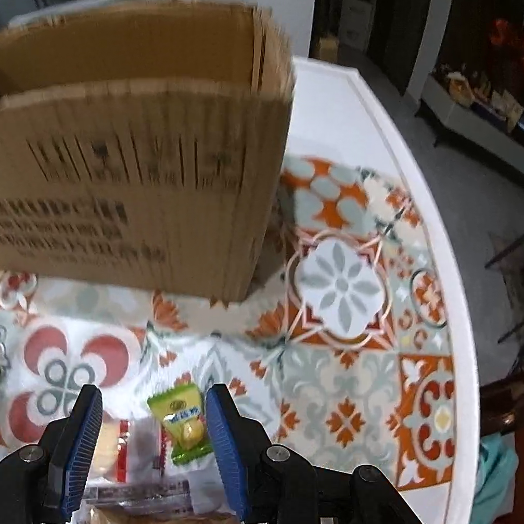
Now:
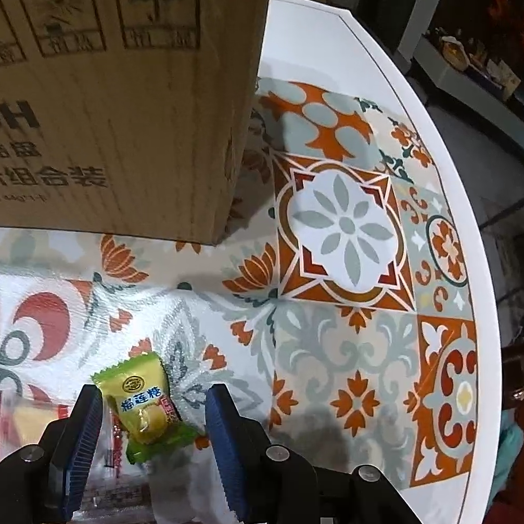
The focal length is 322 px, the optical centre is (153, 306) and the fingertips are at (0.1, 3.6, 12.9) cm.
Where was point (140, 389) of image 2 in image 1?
[183, 409]
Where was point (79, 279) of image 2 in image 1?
[135, 326]
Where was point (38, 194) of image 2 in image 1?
[111, 261]
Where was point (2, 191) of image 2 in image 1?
[81, 256]
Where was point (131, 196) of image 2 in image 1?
[182, 270]
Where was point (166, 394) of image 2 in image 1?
[203, 412]
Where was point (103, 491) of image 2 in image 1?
[152, 485]
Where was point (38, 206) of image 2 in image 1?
[108, 269]
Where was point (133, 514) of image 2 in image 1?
[175, 502]
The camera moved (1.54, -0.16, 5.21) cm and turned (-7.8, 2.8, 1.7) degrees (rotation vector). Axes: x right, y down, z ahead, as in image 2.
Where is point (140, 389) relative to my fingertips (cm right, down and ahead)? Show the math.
Match in image 1: (183, 409)
Lens distortion: small
Corrected for the turn = (183, 409) rotated by (7.8, -2.8, -1.7) degrees = (169, 361)
Parallax in x = 169 - 140 = 29 px
Pixels from centre = 169 - 153 = 16 px
Depth = (focal length · move right - pixels from centre · move ahead) / parallax = (322 · 1.54 - 16 · 5.21) / 29 = (495.88 - 83.36) / 29 = 412.52 / 29 = 14.2 cm
Right of the camera = (x - centre x) · depth / focal length = (140 - 153) · 14.2 / 322 = -0.6 cm
Down from the camera = (y - centre y) · depth / focal length = (389 - 306) · 14.2 / 322 = 3.7 cm
From the fingertips = (right, down, depth) - fingertips = (-0.6, 3.7, 14.2) - (0.1, 3.6, 12.9) = (-0.7, 0.1, 1.3) cm
Would closing now pinch that exact spot? maybe
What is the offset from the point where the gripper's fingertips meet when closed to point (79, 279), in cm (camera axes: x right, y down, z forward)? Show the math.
Match in image 1: (135, 326)
Lens distortion: small
Corrected for the turn = (135, 326) rotated by (7.8, -2.8, -1.7) degrees = (119, 283)
Parallax in x = 119 - 79 = 40 px
Pixels from centre = 119 - 153 = -34 px
Depth = (focal length · move right - pixels from centre · move ahead) / parallax = (322 · 1.54 - (-34) · 5.21) / 40 = (495.88 - (-177.14)) / 40 = 673.02 / 40 = 16.8 cm
Right of the camera = (x - centre x) · depth / focal length = (79 - 153) · 16.8 / 322 = -3.9 cm
Down from the camera = (y - centre y) · depth / focal length = (279 - 306) · 16.8 / 322 = -1.4 cm
From the fingertips = (right, down, depth) - fingertips = (-3.9, -1.4, 16.8) - (0.1, 3.6, 12.9) = (-4.0, -5.0, 3.9) cm
Would closing now pinch that exact spot? no
